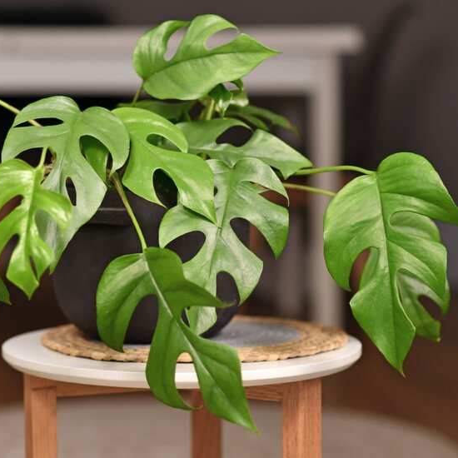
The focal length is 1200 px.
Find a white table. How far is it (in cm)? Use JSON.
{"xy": [116, 77], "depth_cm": 301.4}
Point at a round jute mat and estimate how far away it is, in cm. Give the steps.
Location: (234, 336)
Edges: (47, 345), (346, 338)
Size in the image = √((346 - 47)² + (345 - 338)²) = 299 px
True size ≈ 33.2 cm
Depth = focal length × true size / size in the image = 1200 × 33.2 / 299 = 133.2 cm
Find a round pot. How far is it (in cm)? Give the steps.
Location: (114, 246)
Edges: (56, 269), (246, 242)
Size in the image = √((246 - 56)² + (269 - 242)²) = 192 px
True size ≈ 20.6 cm
Depth = focal length × true size / size in the image = 1200 × 20.6 / 192 = 128.8 cm
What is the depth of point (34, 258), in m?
1.07
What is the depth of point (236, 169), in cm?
123.9
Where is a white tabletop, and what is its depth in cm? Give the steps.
Location: (184, 377)
Edges: (2, 355), (356, 360)
Size in the image = √((356 - 2)² + (360 - 355)²) = 354 px
True size ≈ 35.8 cm
Depth = focal length × true size / size in the image = 1200 × 35.8 / 354 = 121.4 cm
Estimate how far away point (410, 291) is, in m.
1.41
